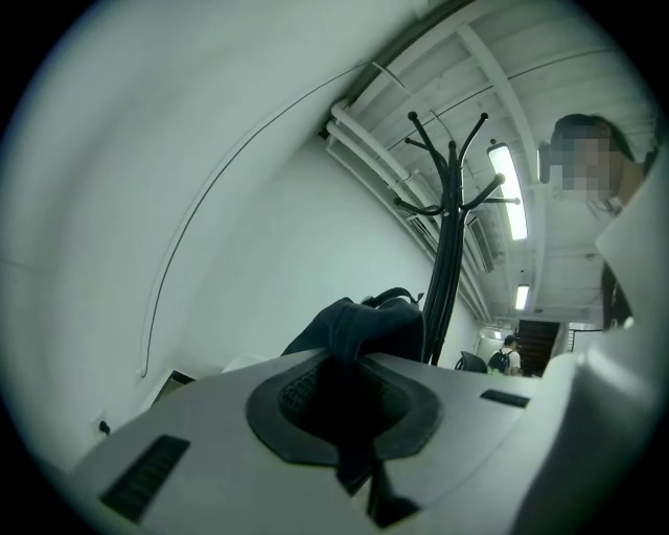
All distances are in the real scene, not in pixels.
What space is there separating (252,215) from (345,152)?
3.976 feet

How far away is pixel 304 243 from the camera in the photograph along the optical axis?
1.38 metres

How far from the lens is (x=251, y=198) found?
1.06 metres

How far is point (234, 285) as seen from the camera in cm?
110.1

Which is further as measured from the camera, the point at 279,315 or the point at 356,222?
the point at 356,222

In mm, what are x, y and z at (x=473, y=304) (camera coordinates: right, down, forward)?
(3249, 862, 3015)

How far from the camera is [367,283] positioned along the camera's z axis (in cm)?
168.7

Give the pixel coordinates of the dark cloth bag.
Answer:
(362, 329)

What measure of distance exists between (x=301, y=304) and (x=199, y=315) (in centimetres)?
83.8

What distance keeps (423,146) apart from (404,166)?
59.51 inches

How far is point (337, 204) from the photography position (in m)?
1.54

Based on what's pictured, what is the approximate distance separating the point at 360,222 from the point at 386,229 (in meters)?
0.40

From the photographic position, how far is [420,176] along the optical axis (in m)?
1.56

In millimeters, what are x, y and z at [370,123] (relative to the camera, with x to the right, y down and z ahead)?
(356, -1509, 1281)

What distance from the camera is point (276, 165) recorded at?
109.8 cm

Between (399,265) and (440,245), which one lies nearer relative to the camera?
(440,245)

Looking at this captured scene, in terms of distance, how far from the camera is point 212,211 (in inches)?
23.78

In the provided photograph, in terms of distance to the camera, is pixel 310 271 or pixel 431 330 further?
pixel 310 271
